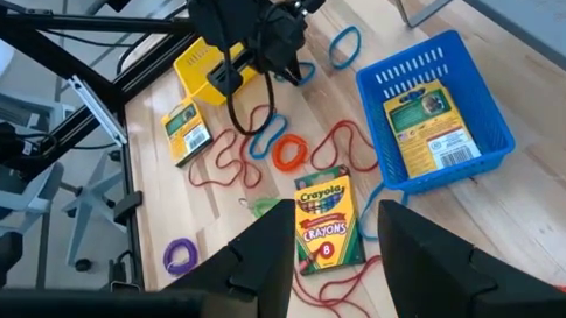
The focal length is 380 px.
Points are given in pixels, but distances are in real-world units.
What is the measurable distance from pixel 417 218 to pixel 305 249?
335 millimetres

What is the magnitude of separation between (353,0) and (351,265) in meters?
0.396

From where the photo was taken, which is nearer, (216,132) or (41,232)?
(216,132)

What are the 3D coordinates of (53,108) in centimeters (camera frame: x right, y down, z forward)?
(-99.4, -21.8, 167.5)

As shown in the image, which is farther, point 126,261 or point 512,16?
point 126,261

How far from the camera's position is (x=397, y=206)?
0.096m

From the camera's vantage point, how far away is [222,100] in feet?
1.993

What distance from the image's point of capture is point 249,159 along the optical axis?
1.737 feet

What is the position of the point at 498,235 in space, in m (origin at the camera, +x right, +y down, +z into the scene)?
(0.192, 0.069, 0.328)

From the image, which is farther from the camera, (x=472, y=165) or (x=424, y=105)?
(x=424, y=105)

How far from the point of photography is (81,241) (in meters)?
2.029

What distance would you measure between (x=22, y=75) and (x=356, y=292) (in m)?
4.052

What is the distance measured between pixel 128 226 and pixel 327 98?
0.363m

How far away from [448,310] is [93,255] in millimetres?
2143

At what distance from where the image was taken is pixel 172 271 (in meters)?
0.506

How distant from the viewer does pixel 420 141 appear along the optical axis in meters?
0.392

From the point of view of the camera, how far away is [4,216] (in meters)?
1.545

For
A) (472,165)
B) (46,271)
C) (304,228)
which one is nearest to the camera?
(472,165)

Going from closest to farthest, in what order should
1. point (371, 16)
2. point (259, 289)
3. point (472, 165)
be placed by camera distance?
point (259, 289)
point (472, 165)
point (371, 16)

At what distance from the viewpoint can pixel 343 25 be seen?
55.3 cm

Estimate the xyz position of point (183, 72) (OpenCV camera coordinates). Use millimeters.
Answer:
(-163, -143, 630)

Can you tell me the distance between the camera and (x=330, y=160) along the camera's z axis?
459 mm

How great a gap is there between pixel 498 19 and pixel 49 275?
2.375 meters
